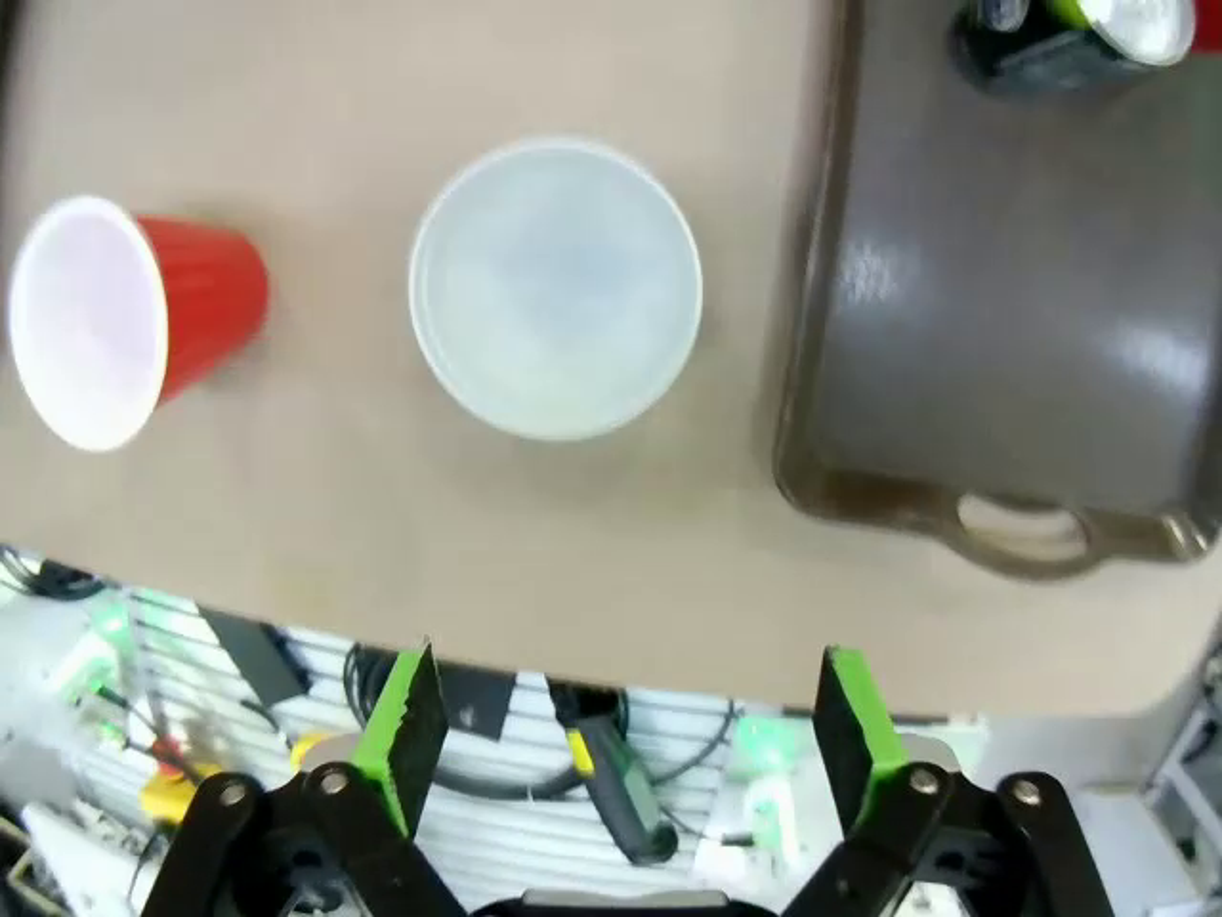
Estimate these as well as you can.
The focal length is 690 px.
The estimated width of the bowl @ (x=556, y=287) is 114mm.
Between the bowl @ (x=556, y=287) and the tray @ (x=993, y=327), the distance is 206mm.
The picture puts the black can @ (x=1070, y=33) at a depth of 162mm.
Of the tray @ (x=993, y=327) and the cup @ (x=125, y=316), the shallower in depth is the cup.
